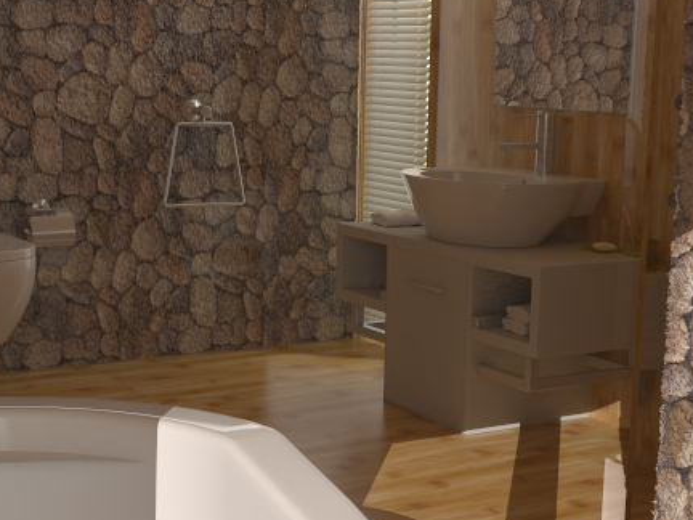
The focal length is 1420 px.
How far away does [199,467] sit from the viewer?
5.69ft

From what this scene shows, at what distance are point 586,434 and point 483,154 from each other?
115 centimetres

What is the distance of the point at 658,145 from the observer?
250cm

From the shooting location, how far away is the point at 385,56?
218 inches

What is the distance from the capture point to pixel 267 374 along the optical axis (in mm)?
5159

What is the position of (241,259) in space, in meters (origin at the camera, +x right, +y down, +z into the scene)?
(-0.40, 0.00, 5.52)

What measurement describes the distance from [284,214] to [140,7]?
3.16 feet

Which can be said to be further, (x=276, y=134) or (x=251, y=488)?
(x=276, y=134)

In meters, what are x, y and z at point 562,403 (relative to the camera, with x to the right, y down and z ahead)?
(0.70, 0.46, 4.55)

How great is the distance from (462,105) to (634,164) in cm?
191

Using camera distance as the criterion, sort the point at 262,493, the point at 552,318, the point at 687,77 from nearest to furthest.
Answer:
the point at 262,493, the point at 687,77, the point at 552,318

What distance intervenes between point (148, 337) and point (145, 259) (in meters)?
0.30

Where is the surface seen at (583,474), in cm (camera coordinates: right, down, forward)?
(67, 60, 397)

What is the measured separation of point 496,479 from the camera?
3.91m

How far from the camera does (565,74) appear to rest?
4638 millimetres

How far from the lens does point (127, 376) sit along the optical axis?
200 inches

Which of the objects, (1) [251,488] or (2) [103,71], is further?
(2) [103,71]

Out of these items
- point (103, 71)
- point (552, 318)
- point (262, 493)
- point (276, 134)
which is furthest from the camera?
point (276, 134)

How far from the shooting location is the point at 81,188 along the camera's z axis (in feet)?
16.9

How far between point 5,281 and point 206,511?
2970mm

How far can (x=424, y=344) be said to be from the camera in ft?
14.9

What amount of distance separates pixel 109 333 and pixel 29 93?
91cm
